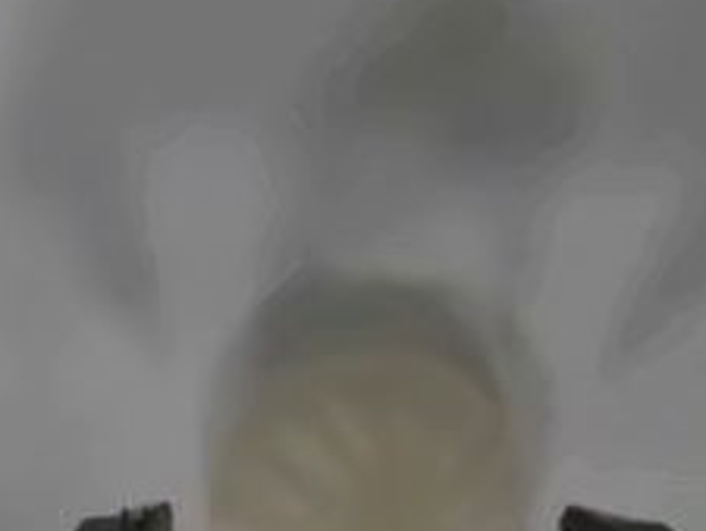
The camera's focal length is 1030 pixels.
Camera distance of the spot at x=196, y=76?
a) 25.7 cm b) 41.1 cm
a

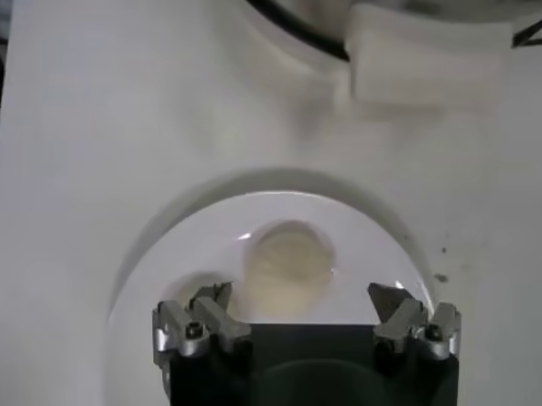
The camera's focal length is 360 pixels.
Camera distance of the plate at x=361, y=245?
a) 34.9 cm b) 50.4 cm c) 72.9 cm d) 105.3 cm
a

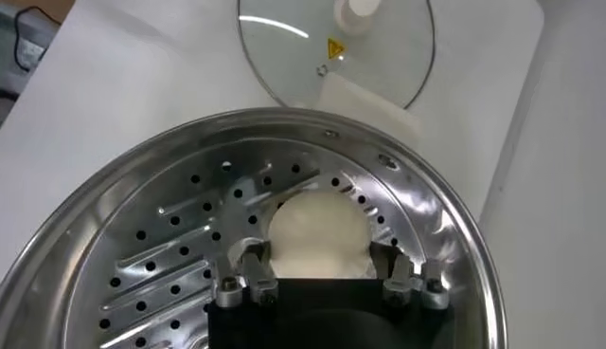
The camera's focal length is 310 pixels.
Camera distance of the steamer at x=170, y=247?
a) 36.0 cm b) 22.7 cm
b

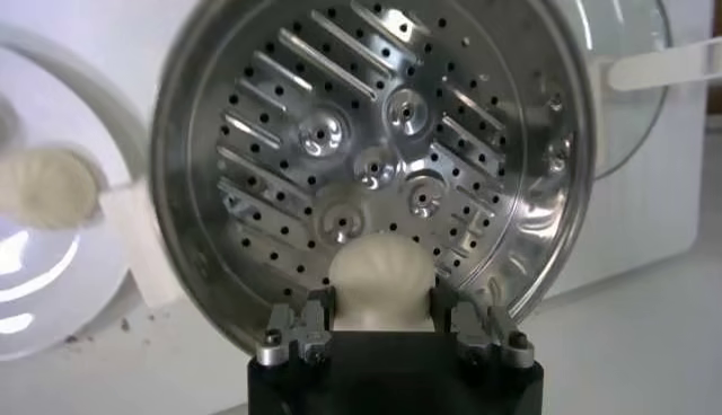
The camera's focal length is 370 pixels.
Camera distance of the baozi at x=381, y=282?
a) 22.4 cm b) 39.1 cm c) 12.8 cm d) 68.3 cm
a

